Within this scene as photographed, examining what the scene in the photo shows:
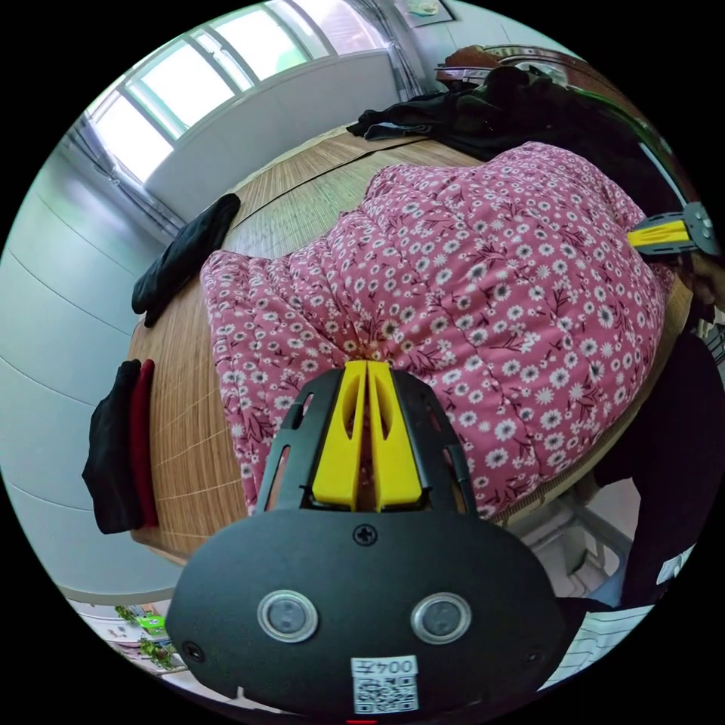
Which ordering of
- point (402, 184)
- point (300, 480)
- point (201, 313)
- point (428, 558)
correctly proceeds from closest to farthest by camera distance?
point (428, 558), point (300, 480), point (402, 184), point (201, 313)

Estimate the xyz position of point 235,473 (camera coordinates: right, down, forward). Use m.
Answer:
(-0.161, 0.127, 0.217)

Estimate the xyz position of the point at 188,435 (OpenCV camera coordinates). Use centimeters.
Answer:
(-29.3, 10.7, 27.1)

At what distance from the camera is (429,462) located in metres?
0.071

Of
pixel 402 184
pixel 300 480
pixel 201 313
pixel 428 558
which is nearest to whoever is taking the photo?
pixel 428 558

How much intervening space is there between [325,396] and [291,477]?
0.042 m

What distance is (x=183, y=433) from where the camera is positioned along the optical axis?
27.7 cm

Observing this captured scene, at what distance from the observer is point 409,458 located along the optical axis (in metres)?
0.073

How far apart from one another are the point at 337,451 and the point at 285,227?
47.2 cm

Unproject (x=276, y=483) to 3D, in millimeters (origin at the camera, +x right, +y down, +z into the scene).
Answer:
(-31, 40, 65)

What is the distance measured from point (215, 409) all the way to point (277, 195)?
24.15 inches

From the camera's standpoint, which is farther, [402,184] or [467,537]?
[402,184]

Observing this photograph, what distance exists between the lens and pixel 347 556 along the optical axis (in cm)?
4.0

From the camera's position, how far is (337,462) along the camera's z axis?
0.071m

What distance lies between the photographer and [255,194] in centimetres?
58.4

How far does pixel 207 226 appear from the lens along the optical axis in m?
0.455

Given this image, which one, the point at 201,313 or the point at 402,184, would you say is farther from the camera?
the point at 201,313

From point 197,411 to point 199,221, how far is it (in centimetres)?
64.3

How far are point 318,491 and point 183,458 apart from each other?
1.198 ft

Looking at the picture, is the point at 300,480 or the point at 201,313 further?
the point at 201,313

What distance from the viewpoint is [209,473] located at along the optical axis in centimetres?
23.1

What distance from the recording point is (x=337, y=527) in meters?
0.047

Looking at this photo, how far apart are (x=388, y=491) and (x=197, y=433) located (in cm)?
34.0
